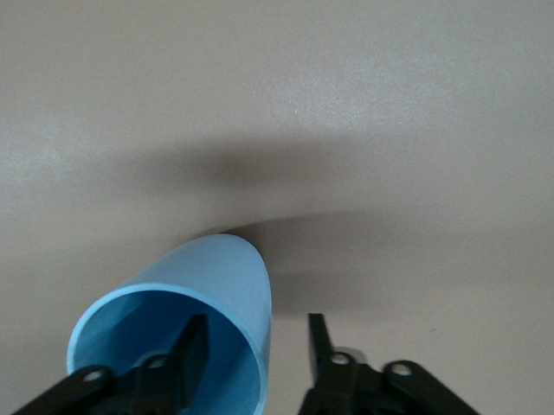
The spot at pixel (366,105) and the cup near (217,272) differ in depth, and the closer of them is the cup near (217,272).
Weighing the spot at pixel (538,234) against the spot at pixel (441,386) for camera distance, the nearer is the spot at pixel (441,386).
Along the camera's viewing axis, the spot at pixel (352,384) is 10.1 cm out.
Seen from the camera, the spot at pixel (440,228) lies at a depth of 21.5 cm.
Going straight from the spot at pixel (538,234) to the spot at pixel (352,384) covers 18.3 cm.
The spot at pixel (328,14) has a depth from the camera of 19.3 cm.
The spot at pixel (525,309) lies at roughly 22.2 cm from the camera.
